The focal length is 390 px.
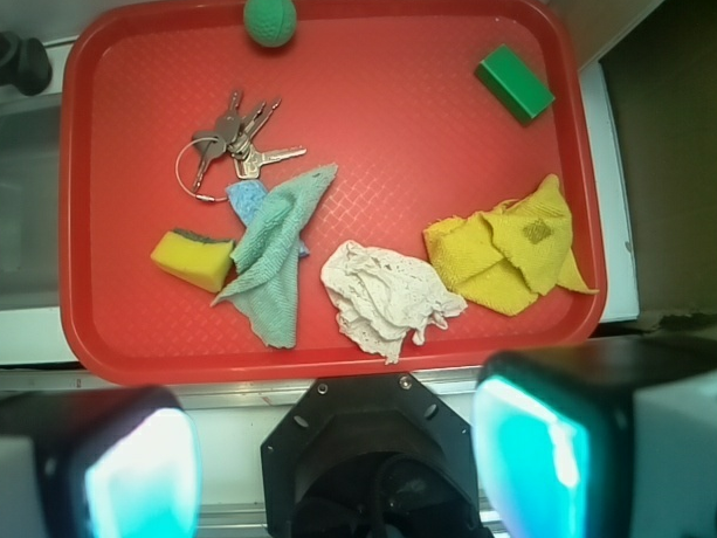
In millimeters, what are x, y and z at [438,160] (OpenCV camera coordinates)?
(63, -85, 307)

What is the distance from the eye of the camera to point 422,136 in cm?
30.7

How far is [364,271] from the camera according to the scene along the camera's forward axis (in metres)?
0.273

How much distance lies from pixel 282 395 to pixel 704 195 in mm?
334

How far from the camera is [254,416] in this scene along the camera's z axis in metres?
0.278

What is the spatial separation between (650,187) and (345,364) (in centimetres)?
27.9

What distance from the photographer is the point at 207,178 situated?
284mm

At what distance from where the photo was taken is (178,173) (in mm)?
283

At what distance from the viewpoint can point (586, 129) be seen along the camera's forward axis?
30.4cm

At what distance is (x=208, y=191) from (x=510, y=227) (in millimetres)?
225

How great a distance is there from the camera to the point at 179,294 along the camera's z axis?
276 millimetres

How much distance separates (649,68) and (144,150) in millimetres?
396

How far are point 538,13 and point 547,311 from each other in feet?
0.801

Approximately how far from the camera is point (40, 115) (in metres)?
0.282

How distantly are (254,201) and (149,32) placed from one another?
0.561 ft

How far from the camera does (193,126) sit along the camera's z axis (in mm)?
287

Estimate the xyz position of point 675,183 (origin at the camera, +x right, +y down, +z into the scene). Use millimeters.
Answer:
(239, -65, 282)

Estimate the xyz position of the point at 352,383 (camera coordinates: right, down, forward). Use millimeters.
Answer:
(-4, 82, 276)
